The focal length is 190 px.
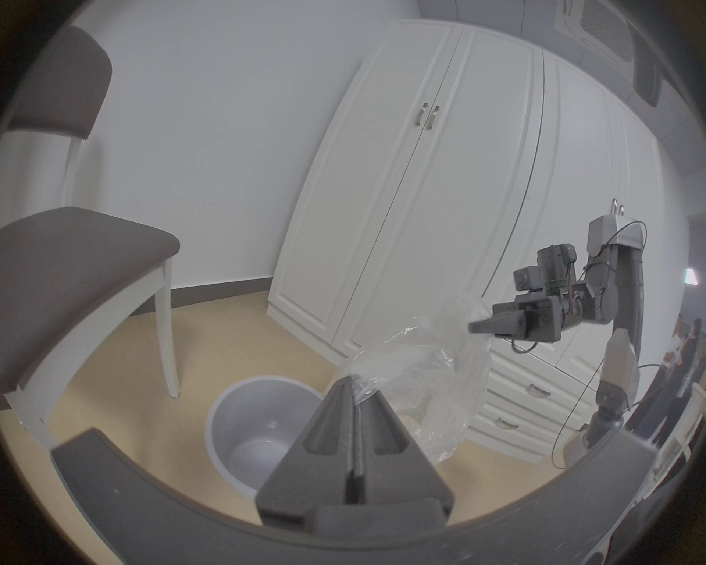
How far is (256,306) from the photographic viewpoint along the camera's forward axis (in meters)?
0.96

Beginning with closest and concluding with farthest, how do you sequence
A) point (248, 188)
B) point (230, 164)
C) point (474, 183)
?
point (474, 183), point (230, 164), point (248, 188)

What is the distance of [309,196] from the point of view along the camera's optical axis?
0.75m

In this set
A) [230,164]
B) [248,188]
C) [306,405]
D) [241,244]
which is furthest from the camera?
[241,244]

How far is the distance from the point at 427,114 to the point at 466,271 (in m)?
0.59

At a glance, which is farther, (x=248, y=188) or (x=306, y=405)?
(x=248, y=188)

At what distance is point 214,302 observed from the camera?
0.81 metres

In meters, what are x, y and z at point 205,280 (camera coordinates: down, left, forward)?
(-0.017, 0.677, 0.742)

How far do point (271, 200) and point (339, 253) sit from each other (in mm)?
501

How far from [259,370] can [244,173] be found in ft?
2.61

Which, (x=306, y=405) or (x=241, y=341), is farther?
(x=241, y=341)

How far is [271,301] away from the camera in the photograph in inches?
35.17

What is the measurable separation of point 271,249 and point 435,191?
0.89 m

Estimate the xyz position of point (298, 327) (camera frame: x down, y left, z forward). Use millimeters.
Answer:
(203, 250, 852)

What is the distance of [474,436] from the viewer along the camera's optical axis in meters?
0.56

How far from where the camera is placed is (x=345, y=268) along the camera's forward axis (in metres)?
0.71

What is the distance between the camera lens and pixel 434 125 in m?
0.52

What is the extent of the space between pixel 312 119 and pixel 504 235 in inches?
40.32

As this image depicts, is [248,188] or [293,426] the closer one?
[293,426]

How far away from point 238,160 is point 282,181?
0.27 metres

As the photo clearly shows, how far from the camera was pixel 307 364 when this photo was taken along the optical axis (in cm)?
73.1

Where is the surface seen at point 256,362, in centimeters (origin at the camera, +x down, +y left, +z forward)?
(28.9, 35.2, 62.3)

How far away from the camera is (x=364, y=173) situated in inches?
25.39
